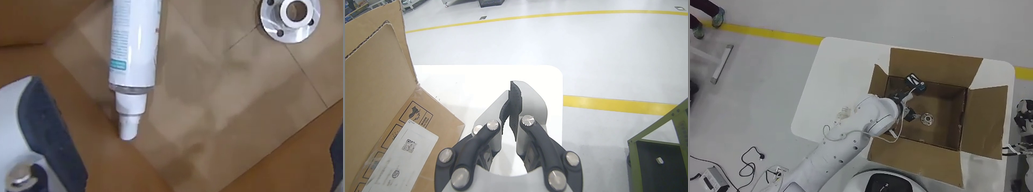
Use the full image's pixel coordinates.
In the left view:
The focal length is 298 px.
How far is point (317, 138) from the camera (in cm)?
26.6
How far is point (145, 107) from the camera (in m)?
0.28
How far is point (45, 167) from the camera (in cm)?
8.6
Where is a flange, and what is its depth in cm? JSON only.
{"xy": [291, 11], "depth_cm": 27.2}
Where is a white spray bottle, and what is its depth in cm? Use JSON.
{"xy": [134, 39], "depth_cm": 23.5}
